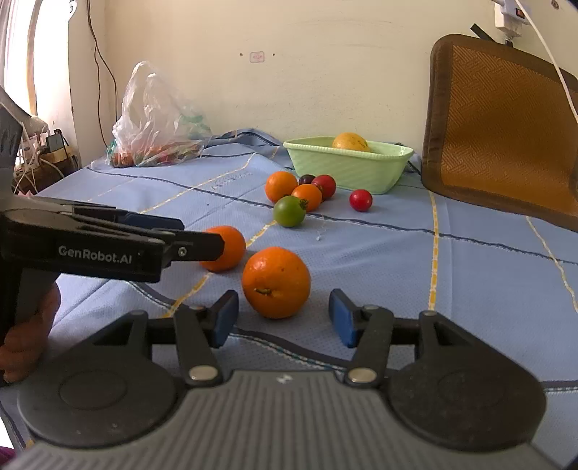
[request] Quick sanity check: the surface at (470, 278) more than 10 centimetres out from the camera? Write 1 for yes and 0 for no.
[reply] 1
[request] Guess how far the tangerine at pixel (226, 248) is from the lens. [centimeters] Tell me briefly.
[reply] Depth: 19.0 centimetres.
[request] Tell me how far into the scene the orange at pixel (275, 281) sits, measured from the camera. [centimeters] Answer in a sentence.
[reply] The depth is 13.2 centimetres.
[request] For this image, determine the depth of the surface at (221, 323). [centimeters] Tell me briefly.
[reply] Maybe 9.8 centimetres.
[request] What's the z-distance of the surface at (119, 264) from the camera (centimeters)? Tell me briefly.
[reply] About 10.6 centimetres.
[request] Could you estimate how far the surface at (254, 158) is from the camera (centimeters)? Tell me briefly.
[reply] Around 46.5 centimetres.
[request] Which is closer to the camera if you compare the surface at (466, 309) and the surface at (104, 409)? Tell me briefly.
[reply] Closer: the surface at (104, 409)
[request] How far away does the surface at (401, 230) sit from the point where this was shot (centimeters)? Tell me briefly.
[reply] Somewhere near 24.8 centimetres.
